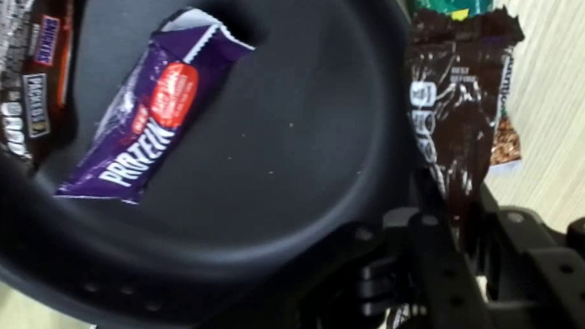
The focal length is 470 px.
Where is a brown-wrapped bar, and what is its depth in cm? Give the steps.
Position in the image: (460, 96)
Edge pixels: (410, 100), (498, 122)
Apparent span = sqrt((498 - 410)^2 + (122 - 100)^2) = 91 px
Physical span ≈ 2.6 cm
Distance from the camera = focal length * physical span / apparent span = 470 * 2.6 / 91 = 13.4 cm
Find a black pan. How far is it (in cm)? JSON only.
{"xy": [306, 115], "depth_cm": 28.7}
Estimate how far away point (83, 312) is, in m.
0.291
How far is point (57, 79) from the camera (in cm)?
26.8
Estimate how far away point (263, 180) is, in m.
0.311
